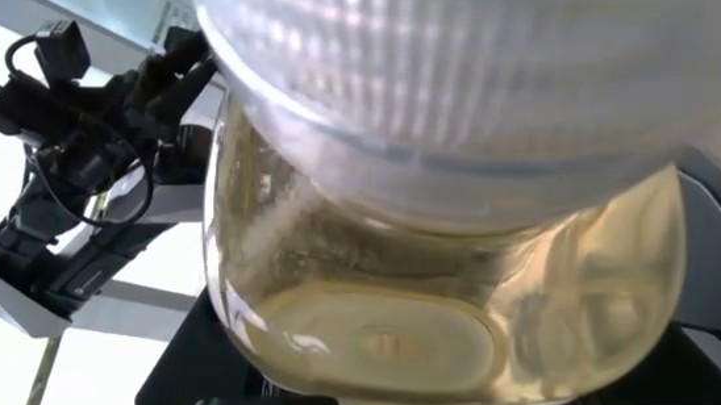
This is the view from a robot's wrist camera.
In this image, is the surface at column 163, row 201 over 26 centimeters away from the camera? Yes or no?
Yes
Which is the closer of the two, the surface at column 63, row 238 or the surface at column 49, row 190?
surface at column 49, row 190
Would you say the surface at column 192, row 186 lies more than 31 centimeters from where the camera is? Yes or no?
Yes
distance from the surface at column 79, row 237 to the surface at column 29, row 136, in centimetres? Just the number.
14.0
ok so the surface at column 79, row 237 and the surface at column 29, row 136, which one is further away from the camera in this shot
surface at column 79, row 237
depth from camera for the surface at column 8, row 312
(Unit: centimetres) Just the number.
49.2
